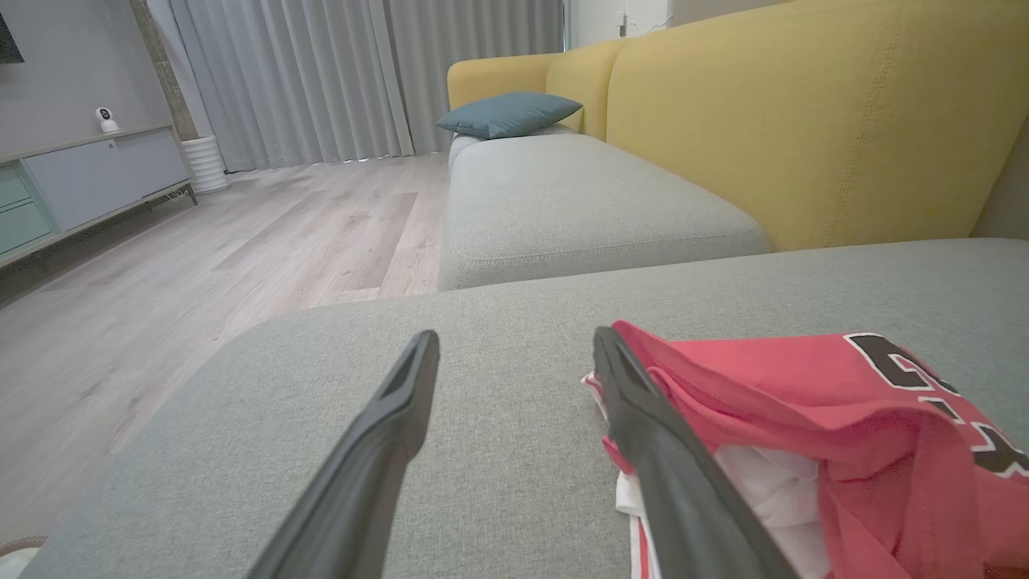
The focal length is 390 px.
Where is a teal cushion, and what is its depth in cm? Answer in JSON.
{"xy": [508, 113], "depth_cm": 159.0}
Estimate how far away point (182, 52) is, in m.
2.982
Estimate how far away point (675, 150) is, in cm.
101.6
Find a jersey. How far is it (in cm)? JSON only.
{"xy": [804, 387], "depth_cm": 19.8}
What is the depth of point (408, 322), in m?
0.397
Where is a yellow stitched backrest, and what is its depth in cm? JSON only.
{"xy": [804, 120], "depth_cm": 60.7}
